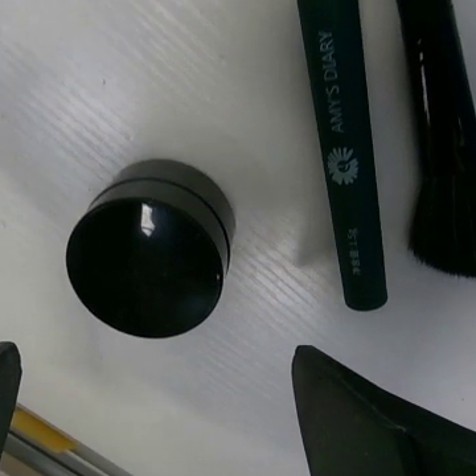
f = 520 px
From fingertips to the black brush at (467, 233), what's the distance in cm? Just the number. 9.3
